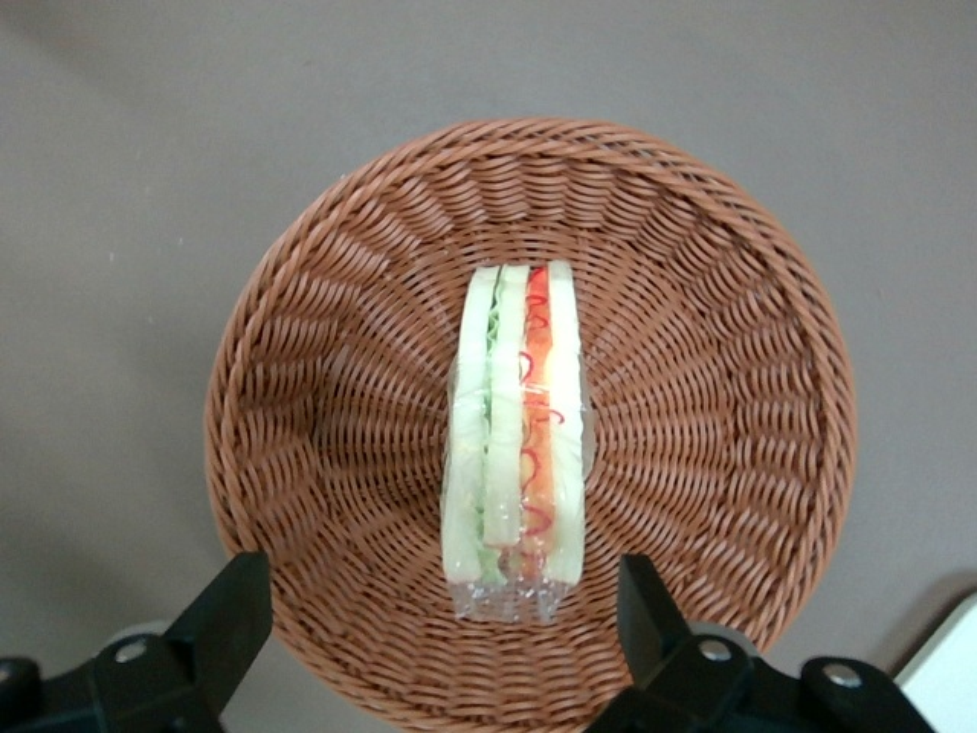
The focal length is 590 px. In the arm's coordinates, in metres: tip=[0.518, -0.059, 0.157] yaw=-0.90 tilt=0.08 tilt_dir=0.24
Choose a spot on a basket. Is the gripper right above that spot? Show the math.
Basket: pixel (338, 397)
Going straight down, the gripper lands at: (452, 520)
Offset right in the image ≈ -0.062 m
Offset up in the image ≈ 0.028 m
Image right, in the arm's axes = (cos(yaw), sin(yaw)) = (cos(-0.90), sin(-0.90)) = (0.622, -0.783)
Image up, in the arm's axes = (-sin(yaw), cos(yaw)) = (0.783, 0.622)
Move = offset right × image right + offset up × image up = -0.062 × (0.622, -0.783) + 0.028 × (0.783, 0.622) = (-0.017, 0.066) m
New position = tip + move = (0.518, -0.059) + (-0.017, 0.066) = (0.501, 0.007) m
Distance to move = √((-0.017)² + 0.066²) = 0.068 m
Lined up (within 0.02 m)? 0.068 ≥ 0.02, so no
